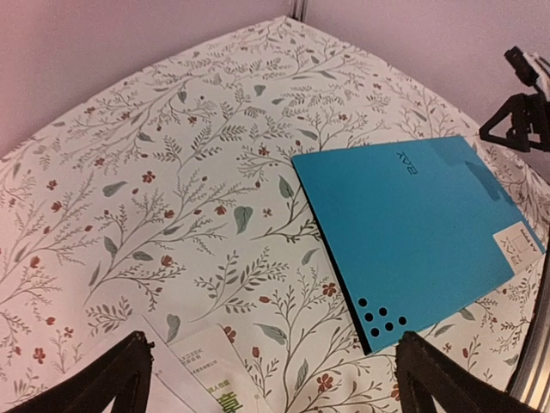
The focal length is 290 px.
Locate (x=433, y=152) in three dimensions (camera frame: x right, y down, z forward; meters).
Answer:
(0.233, -0.072, 0.377)

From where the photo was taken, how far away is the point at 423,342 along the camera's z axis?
8.0 cm

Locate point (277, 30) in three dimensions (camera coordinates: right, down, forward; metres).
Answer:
(0.009, -0.371, 0.560)

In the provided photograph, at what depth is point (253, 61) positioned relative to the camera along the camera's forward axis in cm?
47.7

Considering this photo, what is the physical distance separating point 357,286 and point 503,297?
0.204 metres

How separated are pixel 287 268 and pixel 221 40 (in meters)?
0.473

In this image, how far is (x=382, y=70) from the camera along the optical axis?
499 millimetres

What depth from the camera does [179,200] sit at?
0.309 meters

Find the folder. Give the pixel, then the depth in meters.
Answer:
(412,233), 0.291 meters

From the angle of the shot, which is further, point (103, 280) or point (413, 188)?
point (413, 188)

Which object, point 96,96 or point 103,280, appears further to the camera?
point 96,96

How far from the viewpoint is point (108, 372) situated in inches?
2.55

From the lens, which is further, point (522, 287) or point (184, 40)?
point (184, 40)

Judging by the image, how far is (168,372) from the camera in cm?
21.2

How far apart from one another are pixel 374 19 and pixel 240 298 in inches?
24.20

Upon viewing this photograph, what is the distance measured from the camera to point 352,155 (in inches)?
14.19

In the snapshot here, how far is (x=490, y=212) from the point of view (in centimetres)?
31.4

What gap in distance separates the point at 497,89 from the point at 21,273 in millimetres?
792
